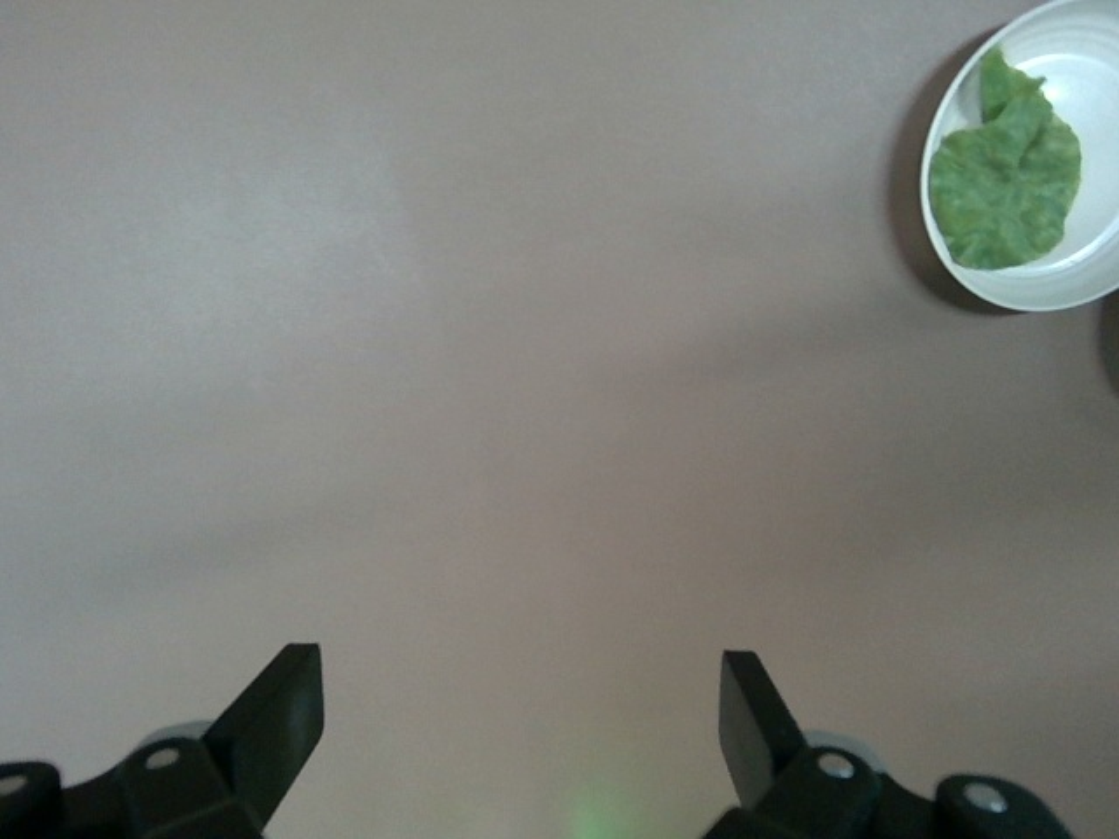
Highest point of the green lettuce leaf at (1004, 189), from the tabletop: 3cm.
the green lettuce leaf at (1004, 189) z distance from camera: 46cm.
